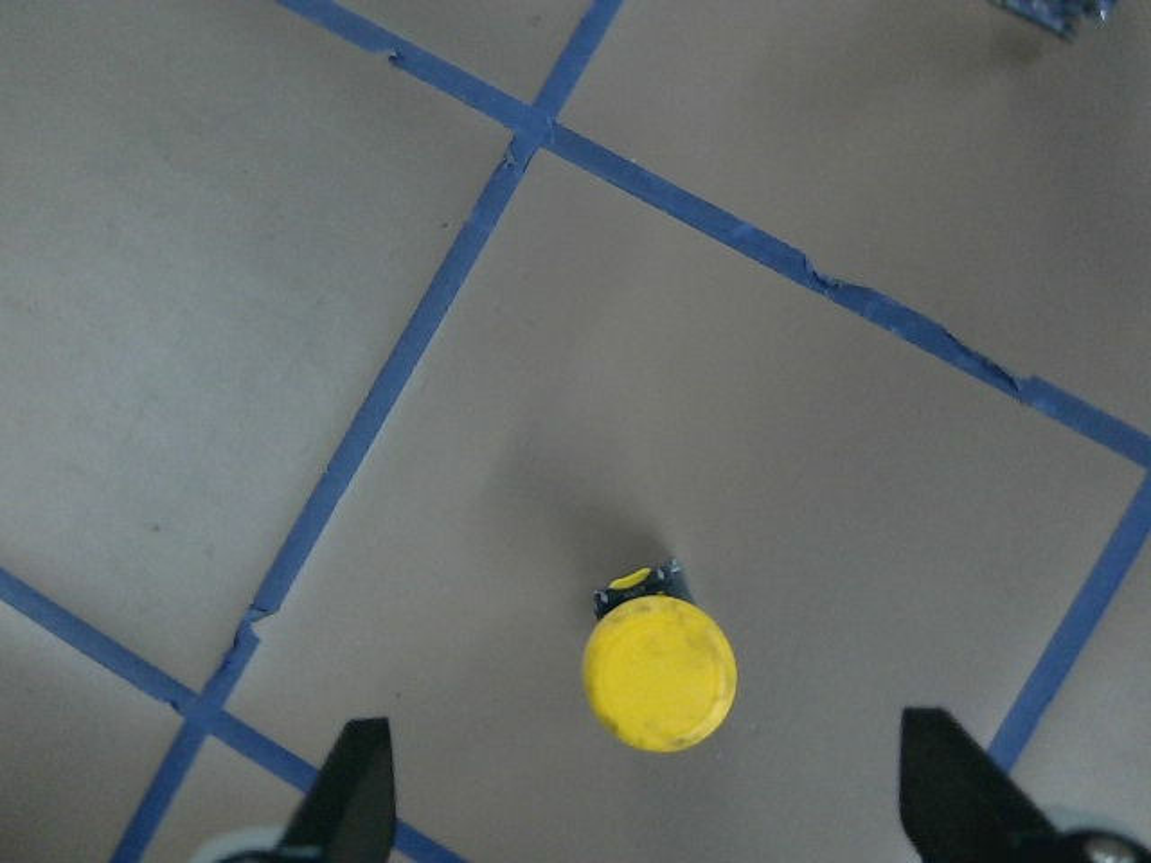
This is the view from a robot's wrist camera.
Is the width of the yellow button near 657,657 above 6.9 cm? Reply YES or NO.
NO
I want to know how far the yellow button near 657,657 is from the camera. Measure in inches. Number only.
8.6
